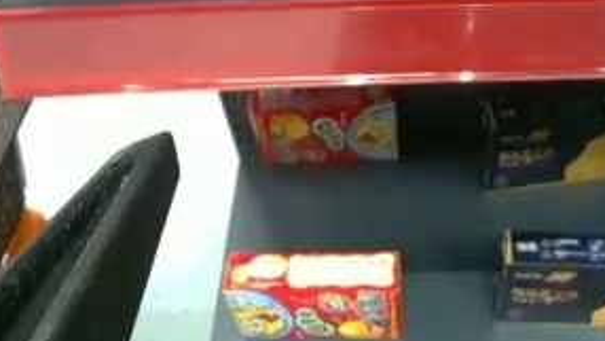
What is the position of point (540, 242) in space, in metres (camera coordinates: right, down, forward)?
(0.197, 0.059, 0.554)

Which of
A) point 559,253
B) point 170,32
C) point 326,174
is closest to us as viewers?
point 170,32

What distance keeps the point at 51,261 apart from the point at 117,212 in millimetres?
12

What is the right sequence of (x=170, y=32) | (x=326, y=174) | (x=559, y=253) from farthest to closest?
(x=326, y=174)
(x=559, y=253)
(x=170, y=32)

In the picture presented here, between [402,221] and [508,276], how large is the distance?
146mm

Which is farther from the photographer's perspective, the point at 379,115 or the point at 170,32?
the point at 379,115

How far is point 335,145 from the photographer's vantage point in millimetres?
708

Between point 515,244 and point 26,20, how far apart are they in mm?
398

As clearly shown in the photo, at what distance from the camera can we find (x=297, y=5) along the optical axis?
0.293 meters

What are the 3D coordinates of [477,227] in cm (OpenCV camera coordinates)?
(17.3, 5.5, 66.7)

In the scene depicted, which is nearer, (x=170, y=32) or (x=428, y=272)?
(x=170, y=32)

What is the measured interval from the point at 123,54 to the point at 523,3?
0.554ft

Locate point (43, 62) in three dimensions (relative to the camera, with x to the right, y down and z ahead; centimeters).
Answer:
(-10.8, -4.6, 31.8)

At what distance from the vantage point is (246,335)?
2.050ft

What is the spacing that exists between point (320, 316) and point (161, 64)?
13.09 inches

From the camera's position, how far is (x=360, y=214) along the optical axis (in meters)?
0.695

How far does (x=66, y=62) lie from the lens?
31.7 cm

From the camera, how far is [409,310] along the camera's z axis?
63.4 cm

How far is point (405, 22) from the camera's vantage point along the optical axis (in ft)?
0.956

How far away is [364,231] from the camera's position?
0.682 m

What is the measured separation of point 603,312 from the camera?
1.929ft

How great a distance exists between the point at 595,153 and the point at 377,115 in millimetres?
215

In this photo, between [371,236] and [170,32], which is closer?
[170,32]
